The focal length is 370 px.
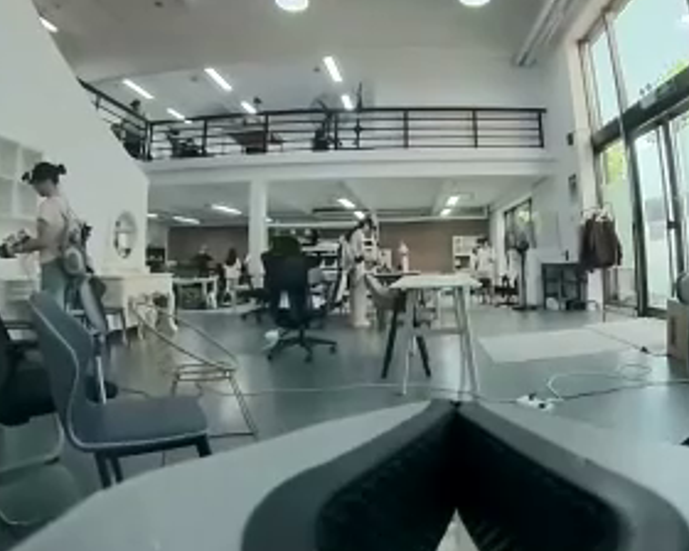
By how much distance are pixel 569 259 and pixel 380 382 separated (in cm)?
428.2

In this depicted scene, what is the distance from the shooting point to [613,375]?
2155mm

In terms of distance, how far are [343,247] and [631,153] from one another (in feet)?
13.097

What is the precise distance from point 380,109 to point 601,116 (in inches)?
149.81

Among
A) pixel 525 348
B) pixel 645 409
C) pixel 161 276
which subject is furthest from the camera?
pixel 161 276

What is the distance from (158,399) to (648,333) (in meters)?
4.089

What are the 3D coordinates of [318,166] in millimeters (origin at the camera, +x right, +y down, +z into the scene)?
(-484, -1850, 6230)

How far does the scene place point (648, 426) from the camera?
141.8 centimetres

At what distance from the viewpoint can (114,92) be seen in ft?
27.408

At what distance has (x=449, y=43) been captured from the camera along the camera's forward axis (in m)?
5.765

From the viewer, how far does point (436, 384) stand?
2.596 metres

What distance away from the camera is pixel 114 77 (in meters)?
7.078

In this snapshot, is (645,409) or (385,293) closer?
(645,409)

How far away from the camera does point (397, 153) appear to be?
6000mm

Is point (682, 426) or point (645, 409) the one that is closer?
point (682, 426)

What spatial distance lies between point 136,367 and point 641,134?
6.109 m

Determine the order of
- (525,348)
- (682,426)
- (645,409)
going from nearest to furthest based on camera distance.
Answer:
(682,426) < (645,409) < (525,348)

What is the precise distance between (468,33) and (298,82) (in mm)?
4120

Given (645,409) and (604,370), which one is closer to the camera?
(645,409)

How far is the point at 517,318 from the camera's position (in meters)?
4.809

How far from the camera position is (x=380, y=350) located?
373.4 centimetres

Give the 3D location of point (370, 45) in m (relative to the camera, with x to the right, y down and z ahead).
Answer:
(0.303, -4.206, 6.043)

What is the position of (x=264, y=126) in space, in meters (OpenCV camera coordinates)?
(-1.568, -2.703, 6.651)
